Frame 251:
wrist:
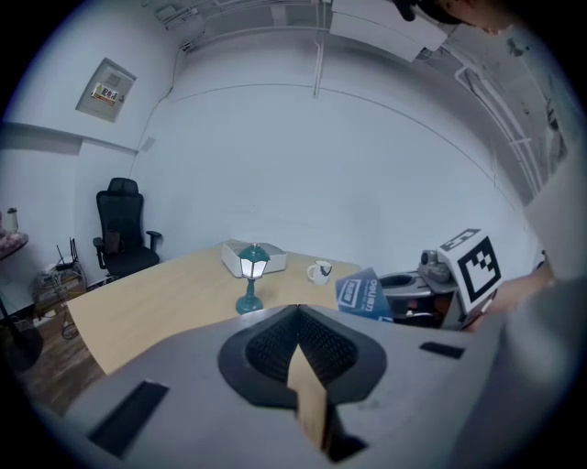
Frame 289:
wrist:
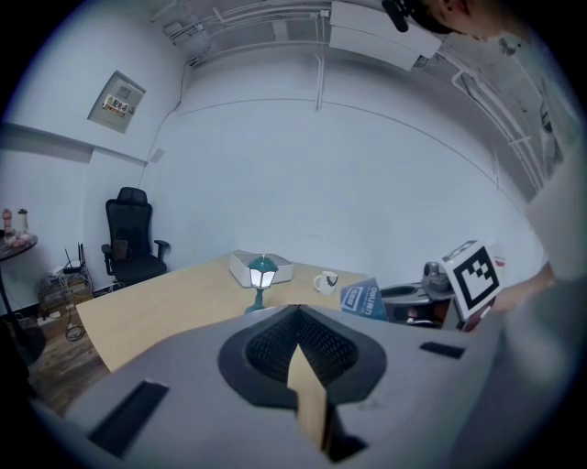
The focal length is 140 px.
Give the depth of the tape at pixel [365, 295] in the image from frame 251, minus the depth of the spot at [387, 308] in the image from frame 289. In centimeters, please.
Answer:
-2.5 cm
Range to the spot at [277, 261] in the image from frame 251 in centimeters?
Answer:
approximately 62.2 cm
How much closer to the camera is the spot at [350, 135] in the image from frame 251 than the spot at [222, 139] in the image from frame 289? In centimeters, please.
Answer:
15.2 cm
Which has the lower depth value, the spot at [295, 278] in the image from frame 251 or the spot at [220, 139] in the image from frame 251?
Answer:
the spot at [295, 278] in the image from frame 251
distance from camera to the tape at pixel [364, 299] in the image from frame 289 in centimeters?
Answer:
approximately 13.2 cm
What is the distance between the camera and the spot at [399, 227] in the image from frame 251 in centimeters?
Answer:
approximately 93.8 cm
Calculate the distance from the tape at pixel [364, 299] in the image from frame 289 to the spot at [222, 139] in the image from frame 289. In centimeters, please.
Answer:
approximately 148.9 cm
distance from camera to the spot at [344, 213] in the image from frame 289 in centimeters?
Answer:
approximately 96.4 cm
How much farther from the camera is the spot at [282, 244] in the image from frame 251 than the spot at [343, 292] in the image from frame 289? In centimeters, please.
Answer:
84.4 cm
